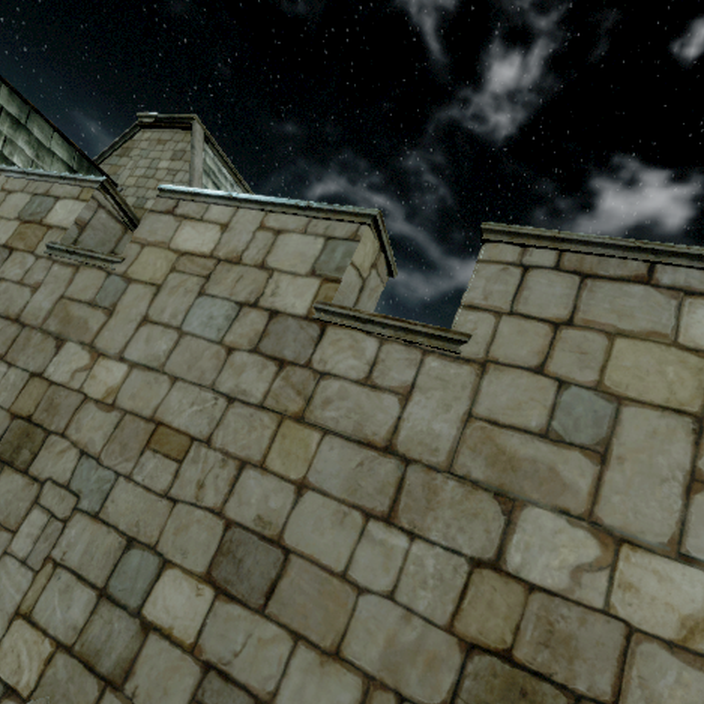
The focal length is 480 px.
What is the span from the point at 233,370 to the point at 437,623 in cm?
210

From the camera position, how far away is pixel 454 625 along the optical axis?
2309mm

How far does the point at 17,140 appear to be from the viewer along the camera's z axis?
38.6ft

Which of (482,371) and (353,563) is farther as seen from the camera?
(482,371)

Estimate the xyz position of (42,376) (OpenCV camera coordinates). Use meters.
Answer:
(-2.60, 0.21, 4.15)

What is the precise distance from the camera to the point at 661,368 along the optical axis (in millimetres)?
2480

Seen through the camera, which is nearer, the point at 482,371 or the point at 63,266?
the point at 482,371

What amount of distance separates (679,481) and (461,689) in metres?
1.43

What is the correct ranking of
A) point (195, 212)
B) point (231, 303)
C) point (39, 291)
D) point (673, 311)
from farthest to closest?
point (39, 291), point (195, 212), point (231, 303), point (673, 311)

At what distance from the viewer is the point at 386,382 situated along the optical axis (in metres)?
3.02

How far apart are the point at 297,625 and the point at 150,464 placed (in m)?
1.53

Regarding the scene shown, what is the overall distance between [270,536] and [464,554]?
1136 mm

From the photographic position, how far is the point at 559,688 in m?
2.07

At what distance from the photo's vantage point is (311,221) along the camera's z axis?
385 centimetres

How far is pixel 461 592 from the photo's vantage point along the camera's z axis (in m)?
2.36

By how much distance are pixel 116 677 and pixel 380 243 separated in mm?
3335

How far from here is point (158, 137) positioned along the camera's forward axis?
49.9 feet

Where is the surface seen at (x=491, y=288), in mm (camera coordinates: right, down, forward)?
(892, -398, 3038)

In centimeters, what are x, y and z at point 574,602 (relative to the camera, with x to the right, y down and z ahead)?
(104, 117, 218)

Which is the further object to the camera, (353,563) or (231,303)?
(231,303)

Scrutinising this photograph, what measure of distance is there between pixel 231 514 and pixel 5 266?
13.1 ft

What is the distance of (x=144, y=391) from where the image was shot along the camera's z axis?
3.69 metres

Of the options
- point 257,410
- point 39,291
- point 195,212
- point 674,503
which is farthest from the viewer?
point 39,291
